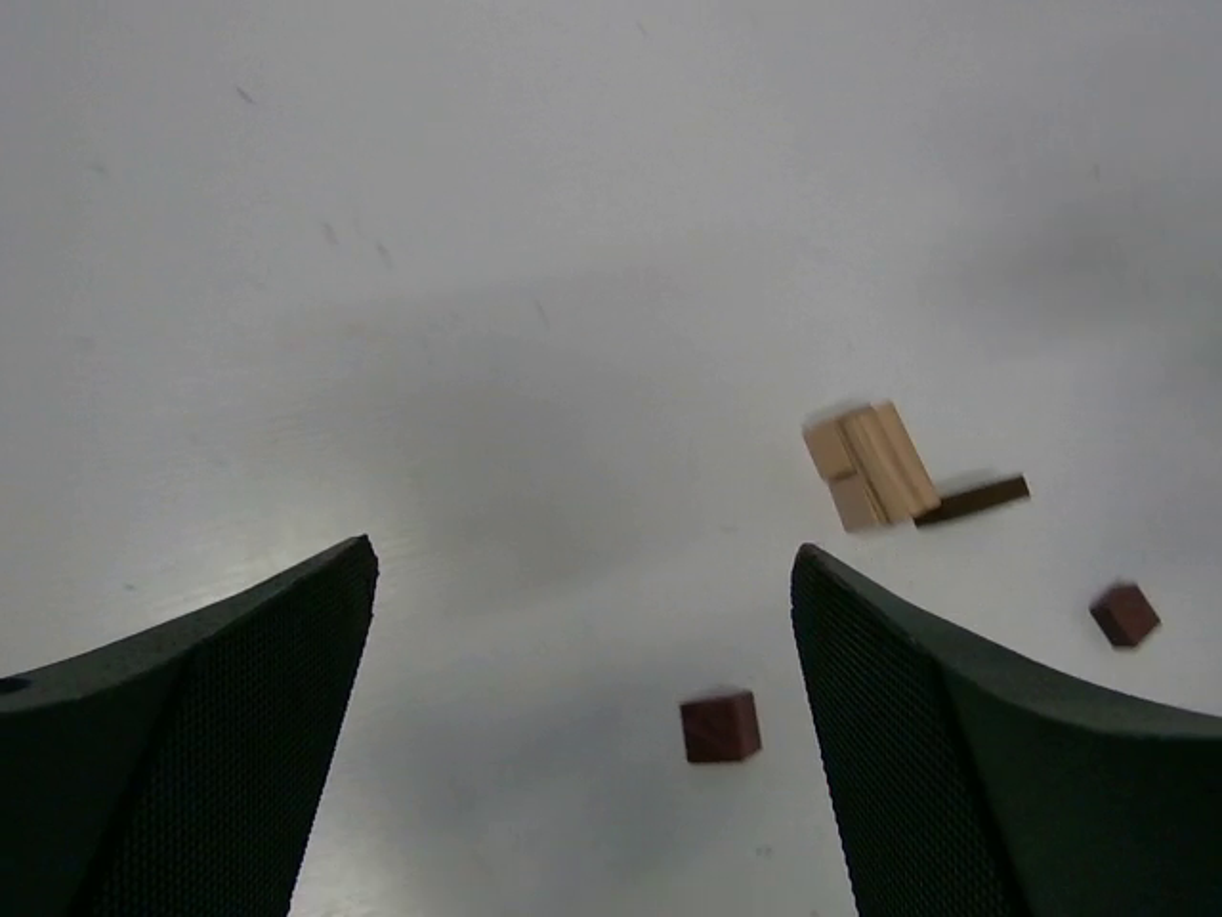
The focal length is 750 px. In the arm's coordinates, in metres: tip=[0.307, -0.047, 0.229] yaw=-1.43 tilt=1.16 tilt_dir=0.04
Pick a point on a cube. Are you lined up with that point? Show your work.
Cube: at (718, 721)
Going straight down, the gripper lands at: (484, 616)
Gap right in the image ≈ 0.117 m
Gap up in the image ≈ -0.048 m
Image right, in the arm's axes = (cos(yaw), sin(yaw)) = (cos(-1.43), sin(-1.43)) = (0.140, -0.990)
Image up, in the arm's axes = (-sin(yaw), cos(yaw)) = (0.990, 0.140)
Move = gap right * image right + gap up * image up = 0.117 * (0.140, -0.990) + (-0.048) * (0.990, 0.140) = (-0.031, -0.123) m
Target = tip + move = (0.307, -0.047) + (-0.031, -0.123) = (0.276, -0.170) m
Distance to move = sqrt((-0.031)^2 + (-0.123)^2) = 0.127 m
Lined up (within 0.02 m)? 0.127 >= 0.02, so no
